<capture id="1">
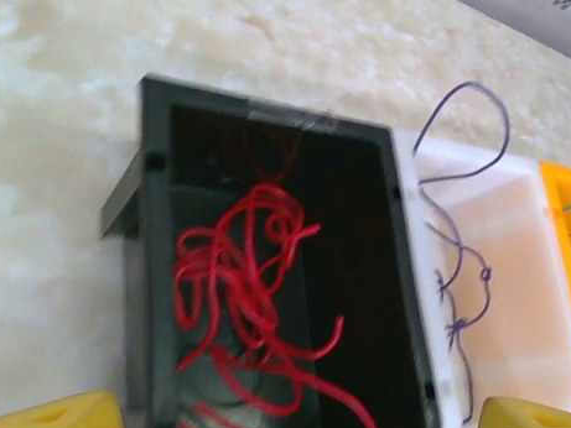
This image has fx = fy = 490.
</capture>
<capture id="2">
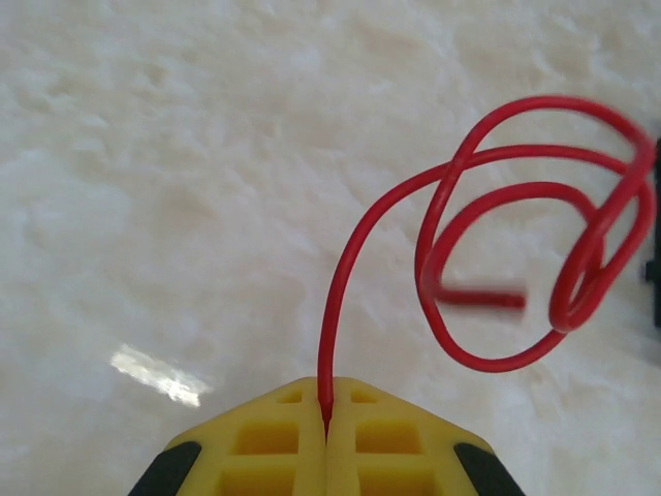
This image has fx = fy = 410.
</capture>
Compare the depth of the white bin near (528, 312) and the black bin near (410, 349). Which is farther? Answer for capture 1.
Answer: As for the white bin near (528, 312) and the black bin near (410, 349), the farther away is the white bin.
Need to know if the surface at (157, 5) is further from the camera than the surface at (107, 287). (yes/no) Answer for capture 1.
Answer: yes
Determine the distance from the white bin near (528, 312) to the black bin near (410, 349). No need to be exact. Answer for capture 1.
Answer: In the real scene, the white bin near (528, 312) and the black bin near (410, 349) are separated by 0.12 m, point to point.
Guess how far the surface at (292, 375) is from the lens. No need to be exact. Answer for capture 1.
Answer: The scene depth at the surface at (292, 375) is 0.24 m.
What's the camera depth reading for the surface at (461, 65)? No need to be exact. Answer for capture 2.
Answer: The scene depth at the surface at (461, 65) is 0.28 m.
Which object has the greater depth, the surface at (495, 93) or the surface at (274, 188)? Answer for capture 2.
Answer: Of the surface at (495, 93) and the surface at (274, 188), the one farther from the camera is the surface at (495, 93).
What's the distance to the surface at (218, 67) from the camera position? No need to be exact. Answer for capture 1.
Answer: Relative to the camera, the surface at (218, 67) sits at a depth of 0.30 m.
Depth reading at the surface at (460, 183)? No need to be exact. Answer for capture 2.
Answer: The estimated depth of the surface at (460, 183) from the camera is 0.25 m.
